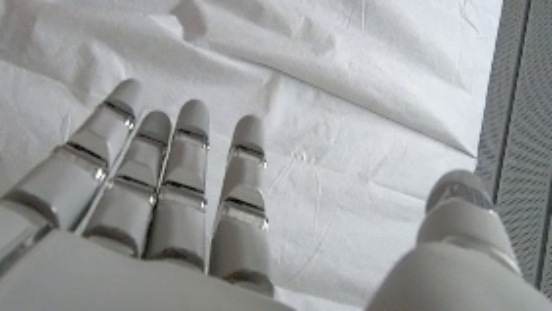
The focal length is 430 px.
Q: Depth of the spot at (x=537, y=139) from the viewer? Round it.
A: about 158 centimeters
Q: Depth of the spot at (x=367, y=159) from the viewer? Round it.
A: about 77 centimeters
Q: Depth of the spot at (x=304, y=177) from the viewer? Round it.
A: about 72 centimeters
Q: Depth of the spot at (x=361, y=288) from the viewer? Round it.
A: about 74 centimeters
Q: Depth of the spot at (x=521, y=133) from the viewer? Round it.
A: about 163 centimeters
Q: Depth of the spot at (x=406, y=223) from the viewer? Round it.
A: about 80 centimeters
